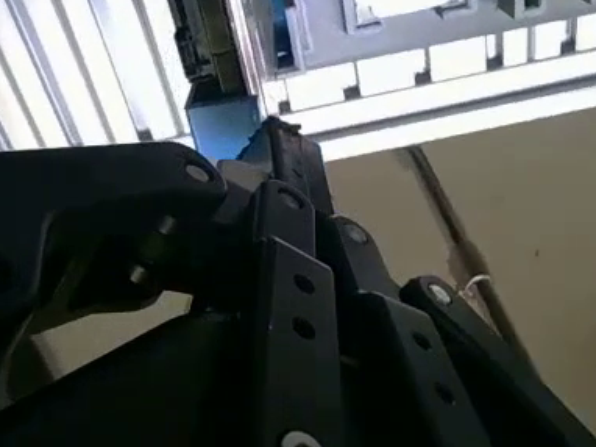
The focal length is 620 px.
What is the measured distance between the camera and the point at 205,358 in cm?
8.3

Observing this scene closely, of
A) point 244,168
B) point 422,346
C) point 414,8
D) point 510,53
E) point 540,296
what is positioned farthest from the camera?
point 540,296

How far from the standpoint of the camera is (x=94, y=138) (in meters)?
0.349

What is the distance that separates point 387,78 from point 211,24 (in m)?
0.195

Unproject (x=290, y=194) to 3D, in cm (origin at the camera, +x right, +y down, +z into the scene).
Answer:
(-0.2, -0.6, 12.3)

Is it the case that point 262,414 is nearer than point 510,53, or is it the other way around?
point 262,414

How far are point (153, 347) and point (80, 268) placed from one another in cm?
2.5

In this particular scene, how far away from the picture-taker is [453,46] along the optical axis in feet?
1.070

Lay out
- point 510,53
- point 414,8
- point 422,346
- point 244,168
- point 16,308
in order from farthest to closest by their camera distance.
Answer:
point 510,53 > point 414,8 > point 244,168 > point 422,346 > point 16,308

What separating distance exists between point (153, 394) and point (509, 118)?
32.2 cm

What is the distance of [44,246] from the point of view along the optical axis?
0.262 ft

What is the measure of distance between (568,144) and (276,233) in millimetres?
1325

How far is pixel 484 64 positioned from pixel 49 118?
0.243m

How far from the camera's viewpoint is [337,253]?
0.118 meters

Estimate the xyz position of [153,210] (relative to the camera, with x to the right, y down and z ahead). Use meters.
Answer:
(-0.024, -0.002, 0.101)

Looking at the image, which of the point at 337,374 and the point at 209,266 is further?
the point at 209,266

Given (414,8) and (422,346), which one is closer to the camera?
(422,346)

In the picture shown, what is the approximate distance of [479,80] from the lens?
13.36 inches

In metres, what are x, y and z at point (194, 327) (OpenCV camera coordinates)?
(-0.015, 0.014, 0.087)

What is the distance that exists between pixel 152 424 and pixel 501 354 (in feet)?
0.213

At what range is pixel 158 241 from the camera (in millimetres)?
106

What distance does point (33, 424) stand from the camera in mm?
63

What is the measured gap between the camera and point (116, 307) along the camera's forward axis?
104mm
